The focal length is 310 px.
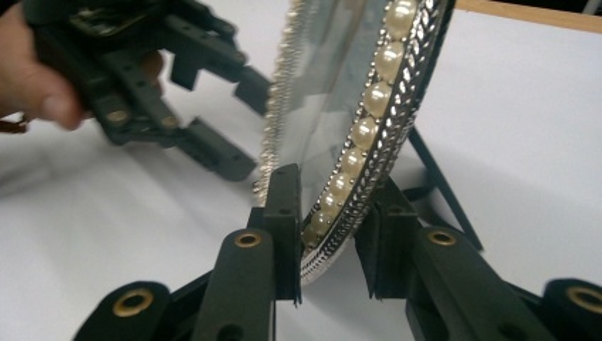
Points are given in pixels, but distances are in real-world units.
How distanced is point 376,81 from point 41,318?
0.21 m

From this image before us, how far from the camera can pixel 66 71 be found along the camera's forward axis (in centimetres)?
15.7

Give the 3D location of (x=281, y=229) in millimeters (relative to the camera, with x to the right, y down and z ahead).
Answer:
(-4, 14, 74)

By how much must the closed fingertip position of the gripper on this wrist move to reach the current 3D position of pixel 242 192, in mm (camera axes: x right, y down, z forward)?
(-49, 9, 99)

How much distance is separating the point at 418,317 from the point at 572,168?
0.20 m

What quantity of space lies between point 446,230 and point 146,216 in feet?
0.63

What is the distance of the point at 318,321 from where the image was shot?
14.9cm

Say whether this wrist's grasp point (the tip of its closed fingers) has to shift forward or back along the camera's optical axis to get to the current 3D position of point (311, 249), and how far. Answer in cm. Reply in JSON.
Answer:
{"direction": "back", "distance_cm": 2.9}

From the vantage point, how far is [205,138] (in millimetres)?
162

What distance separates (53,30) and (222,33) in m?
0.09

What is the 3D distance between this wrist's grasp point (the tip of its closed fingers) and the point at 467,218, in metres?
0.11

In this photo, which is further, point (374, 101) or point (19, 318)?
point (19, 318)

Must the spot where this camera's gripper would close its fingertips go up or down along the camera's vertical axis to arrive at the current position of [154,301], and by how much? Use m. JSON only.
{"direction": "down", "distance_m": 0.017}

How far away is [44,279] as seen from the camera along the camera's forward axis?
0.18 meters

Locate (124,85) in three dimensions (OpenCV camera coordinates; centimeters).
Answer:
(-9.0, -4.3, 15.6)

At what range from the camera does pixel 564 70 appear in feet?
0.89

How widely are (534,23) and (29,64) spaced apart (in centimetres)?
44.3

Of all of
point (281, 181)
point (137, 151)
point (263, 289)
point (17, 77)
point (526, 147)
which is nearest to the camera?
point (263, 289)

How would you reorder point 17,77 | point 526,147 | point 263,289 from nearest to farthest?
point 263,289 → point 17,77 → point 526,147

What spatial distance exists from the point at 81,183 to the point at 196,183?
0.09 metres

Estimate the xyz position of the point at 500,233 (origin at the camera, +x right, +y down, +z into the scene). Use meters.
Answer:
(0.112, 0.035, 0.171)

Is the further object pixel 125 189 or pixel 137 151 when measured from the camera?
pixel 137 151

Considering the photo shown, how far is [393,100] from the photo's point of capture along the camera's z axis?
0.06 m

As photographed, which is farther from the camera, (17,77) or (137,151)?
(137,151)

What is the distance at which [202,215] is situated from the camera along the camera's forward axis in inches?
7.92

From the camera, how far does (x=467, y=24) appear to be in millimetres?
345

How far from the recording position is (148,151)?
0.825ft
